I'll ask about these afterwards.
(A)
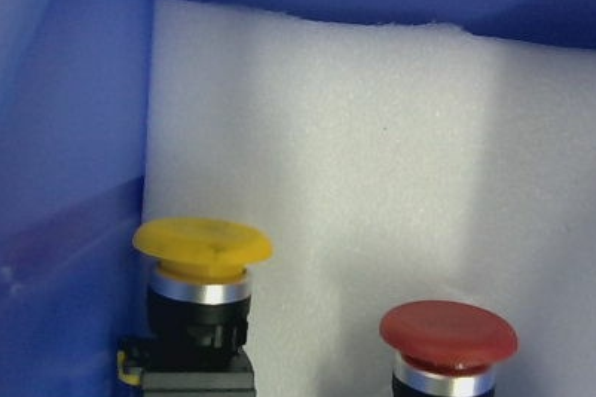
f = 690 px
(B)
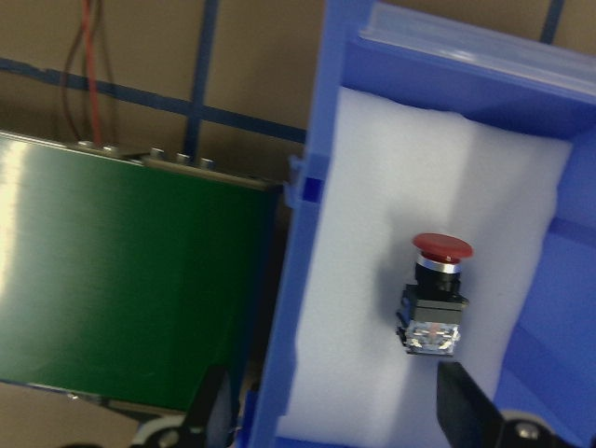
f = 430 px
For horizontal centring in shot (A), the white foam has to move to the left.
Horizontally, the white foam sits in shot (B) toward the right.
